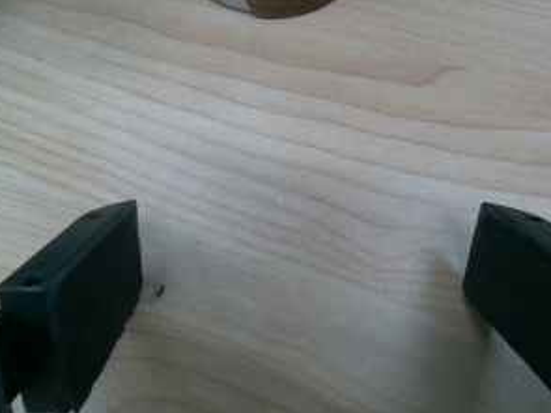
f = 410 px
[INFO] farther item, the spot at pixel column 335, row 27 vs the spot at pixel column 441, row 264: The spot at pixel column 335, row 27
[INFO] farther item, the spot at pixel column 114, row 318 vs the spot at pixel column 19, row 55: The spot at pixel column 19, row 55
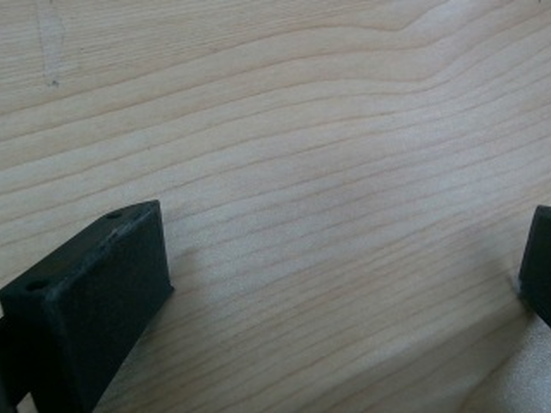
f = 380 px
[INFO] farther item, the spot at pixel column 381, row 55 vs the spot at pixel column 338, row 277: The spot at pixel column 381, row 55
